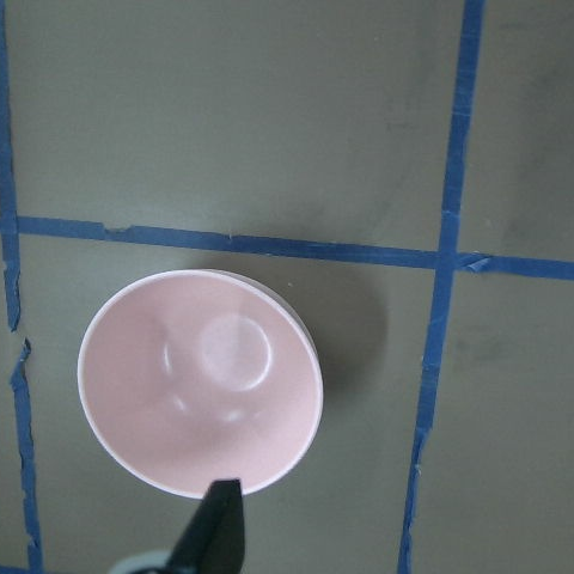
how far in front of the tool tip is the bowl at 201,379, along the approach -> Approximately 164 mm.
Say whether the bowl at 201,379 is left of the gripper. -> Yes
